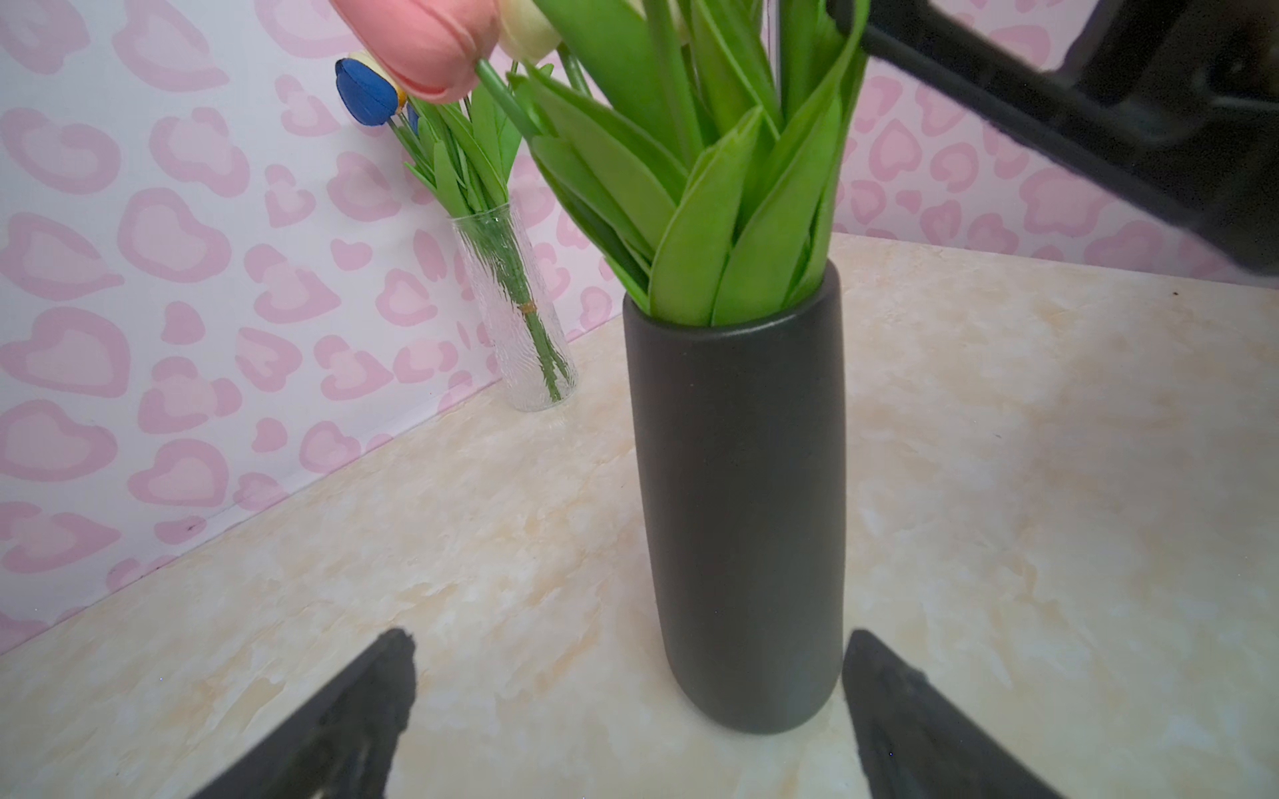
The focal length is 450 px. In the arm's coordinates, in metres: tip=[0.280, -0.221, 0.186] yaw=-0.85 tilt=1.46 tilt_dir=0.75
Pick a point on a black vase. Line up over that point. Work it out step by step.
Black vase: at (740, 485)
Going straight down, the gripper lands: below the picture
Error right in the picture ≈ 0.038 m
Error up in the picture ≈ 0.055 m
Picture right, in the arm's axes = (cos(yaw), sin(yaw)) = (cos(-0.85), sin(-0.85)) = (0.660, -0.751)
Picture up, in the arm's axes = (-sin(yaw), cos(yaw)) = (0.751, 0.660)
Move = error right · picture right + error up · picture up = 0.038 · (0.660, -0.751) + 0.055 · (0.751, 0.660) = (0.066, 0.008) m
Goal = tip + move = (0.280, -0.221) + (0.066, 0.008) = (0.346, -0.213) m
Length of the move = √(0.066² + 0.008²) = 0.066 m
Lined up to begin with (within 0.02 m)? 0.066 ≥ 0.02, so no
